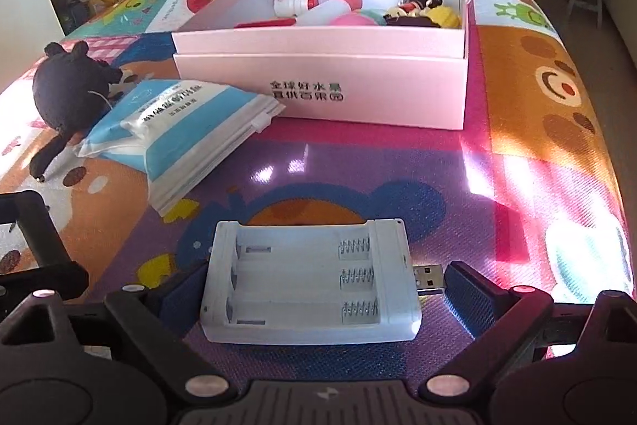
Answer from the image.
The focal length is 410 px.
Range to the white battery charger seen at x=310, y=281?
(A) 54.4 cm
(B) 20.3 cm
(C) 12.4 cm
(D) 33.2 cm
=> C
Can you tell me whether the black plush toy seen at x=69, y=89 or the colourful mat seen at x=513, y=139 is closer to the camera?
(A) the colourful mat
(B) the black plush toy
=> A
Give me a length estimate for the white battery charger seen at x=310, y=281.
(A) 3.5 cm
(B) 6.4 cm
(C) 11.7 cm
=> B
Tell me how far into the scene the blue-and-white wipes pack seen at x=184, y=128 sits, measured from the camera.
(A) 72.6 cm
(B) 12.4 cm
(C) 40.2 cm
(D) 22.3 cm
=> D
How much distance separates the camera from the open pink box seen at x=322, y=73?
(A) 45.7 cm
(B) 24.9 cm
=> B
